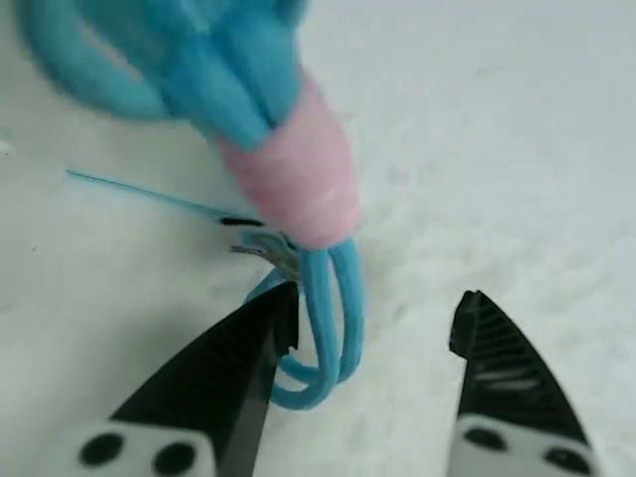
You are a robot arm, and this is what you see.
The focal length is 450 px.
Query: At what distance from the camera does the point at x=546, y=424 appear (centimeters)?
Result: Approximately 8.0 centimeters.
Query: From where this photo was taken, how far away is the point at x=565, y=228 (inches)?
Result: Approximately 8.0 inches.
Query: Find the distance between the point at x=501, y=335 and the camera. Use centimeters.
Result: Approximately 10.7 centimeters.
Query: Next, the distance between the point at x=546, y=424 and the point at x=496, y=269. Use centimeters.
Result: Approximately 12.2 centimeters.
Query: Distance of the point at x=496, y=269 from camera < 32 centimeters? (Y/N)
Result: Y.
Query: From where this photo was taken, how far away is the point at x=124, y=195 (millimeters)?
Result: Approximately 211 millimeters.
